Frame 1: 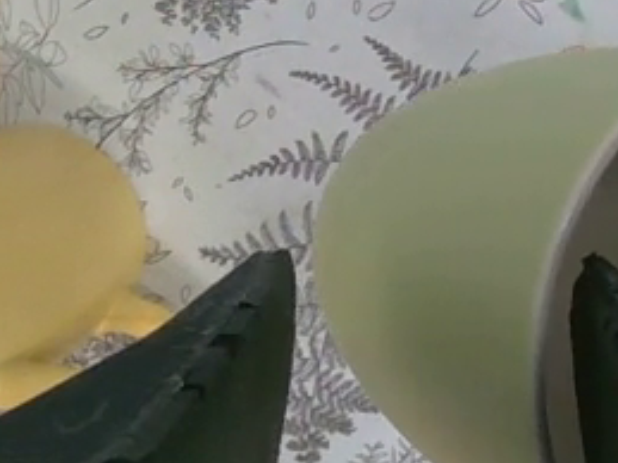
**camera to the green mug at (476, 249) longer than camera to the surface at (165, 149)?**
no

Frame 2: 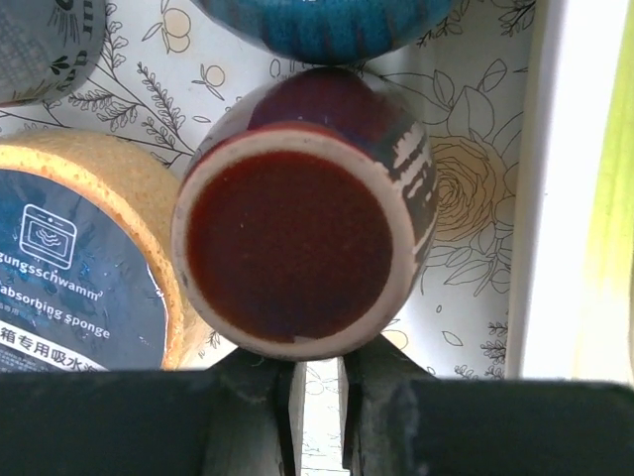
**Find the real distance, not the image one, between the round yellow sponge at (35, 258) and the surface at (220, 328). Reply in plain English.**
Estimated: 0.093 meters.

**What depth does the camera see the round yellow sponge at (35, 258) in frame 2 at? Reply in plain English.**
Approximately 0.139 meters.

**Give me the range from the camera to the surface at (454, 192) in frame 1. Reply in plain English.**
Looks like 0.148 meters.

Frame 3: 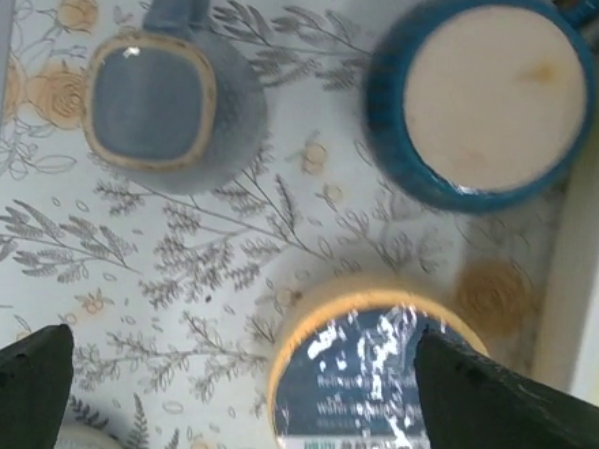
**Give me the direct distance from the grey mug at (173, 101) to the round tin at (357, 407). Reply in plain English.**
Looks like 0.151 meters.

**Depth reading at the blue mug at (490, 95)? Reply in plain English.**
It's about 0.210 meters away.

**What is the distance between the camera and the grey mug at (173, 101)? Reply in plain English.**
Estimated at 0.182 meters.

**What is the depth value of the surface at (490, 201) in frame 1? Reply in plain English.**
Around 0.138 meters.

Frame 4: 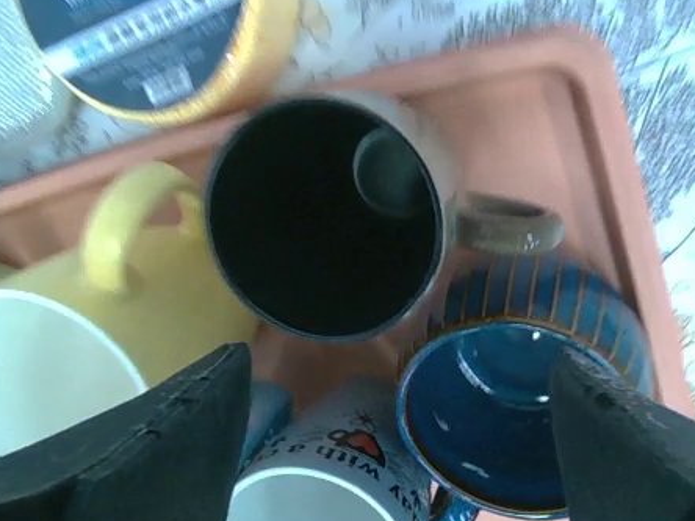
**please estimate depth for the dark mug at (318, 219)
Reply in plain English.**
That's 0.234 meters.

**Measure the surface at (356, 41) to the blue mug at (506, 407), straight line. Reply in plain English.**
0.154 meters or so.

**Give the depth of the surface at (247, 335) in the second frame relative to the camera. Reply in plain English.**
The surface at (247, 335) in the second frame sits about 0.081 meters away.

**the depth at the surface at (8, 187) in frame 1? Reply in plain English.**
The camera is 0.321 meters from the surface at (8, 187) in frame 1.

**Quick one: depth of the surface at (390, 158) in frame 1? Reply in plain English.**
I'd say 0.174 meters.

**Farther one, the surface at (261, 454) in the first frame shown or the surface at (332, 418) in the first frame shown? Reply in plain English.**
The surface at (332, 418) in the first frame shown is farther.

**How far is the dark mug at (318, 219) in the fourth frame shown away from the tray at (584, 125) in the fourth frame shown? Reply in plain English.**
It comes to 0.099 meters.

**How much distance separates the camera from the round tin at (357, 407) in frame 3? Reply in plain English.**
That's 0.252 meters.

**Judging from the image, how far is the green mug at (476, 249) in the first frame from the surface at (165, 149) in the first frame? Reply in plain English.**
About 0.240 meters apart.

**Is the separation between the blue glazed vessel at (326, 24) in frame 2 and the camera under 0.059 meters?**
no

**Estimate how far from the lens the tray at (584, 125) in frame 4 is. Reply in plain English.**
0.232 meters or so.

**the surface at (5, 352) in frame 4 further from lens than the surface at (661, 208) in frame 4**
no

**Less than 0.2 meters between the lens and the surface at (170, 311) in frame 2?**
yes

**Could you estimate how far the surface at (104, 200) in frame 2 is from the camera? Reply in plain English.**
Somewhere near 0.130 meters.

